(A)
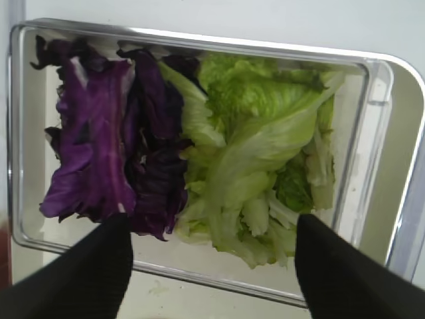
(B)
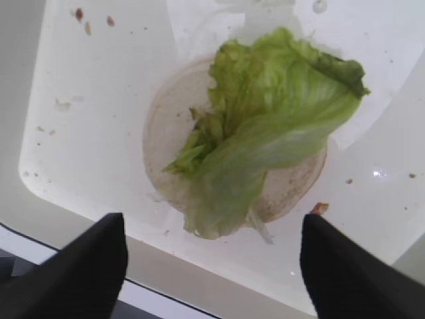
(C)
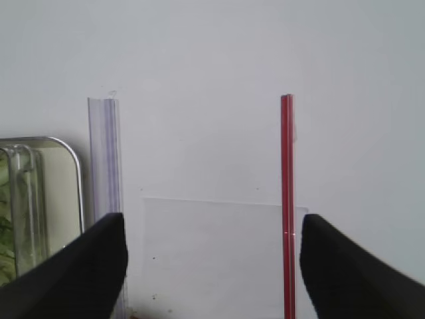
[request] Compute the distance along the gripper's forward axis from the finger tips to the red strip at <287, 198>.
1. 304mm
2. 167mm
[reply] 2
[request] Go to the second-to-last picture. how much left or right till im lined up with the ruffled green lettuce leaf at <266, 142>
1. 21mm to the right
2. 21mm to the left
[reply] 1
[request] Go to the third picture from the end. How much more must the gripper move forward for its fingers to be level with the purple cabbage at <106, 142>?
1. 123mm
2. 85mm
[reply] 2
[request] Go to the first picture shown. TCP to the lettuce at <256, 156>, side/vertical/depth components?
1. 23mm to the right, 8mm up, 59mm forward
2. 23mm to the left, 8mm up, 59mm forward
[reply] 1
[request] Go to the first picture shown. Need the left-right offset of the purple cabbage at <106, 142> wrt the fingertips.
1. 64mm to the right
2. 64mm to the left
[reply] 2
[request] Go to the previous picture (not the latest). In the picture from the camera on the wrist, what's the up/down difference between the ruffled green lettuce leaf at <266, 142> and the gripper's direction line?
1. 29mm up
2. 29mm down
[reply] 1
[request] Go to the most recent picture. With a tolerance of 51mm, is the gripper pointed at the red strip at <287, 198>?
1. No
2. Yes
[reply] 1
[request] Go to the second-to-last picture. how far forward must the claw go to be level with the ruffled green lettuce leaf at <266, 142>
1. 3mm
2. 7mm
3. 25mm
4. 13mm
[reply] 3
